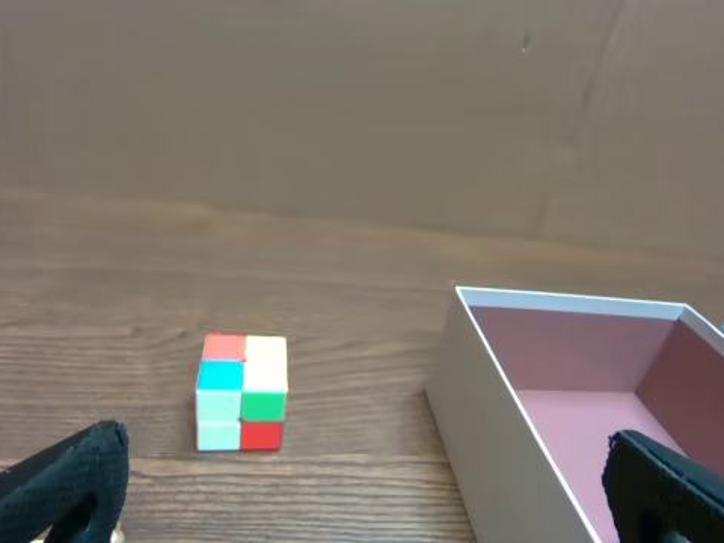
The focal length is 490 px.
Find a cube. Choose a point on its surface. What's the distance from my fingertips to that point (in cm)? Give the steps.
Where the fingertips would meet: at (365, 446), depth: about 9.5 cm
Cube: at (242, 374), depth: about 27.9 cm
Ahead = object depth - fingertip depth = 27.9 - 9.5 = 18.4 cm
Right of the fingertips: about -7.2 cm
Down from the fingertips: about 2.4 cm
Straight-line distance = sqrt(ahead^2 + right^2 + down^2) = sqrt(18.4^2 + (-7.2)^2 + 2.4^2) = 19.9 cm
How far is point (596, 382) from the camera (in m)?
0.391
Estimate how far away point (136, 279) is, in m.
0.429
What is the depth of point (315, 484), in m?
0.284
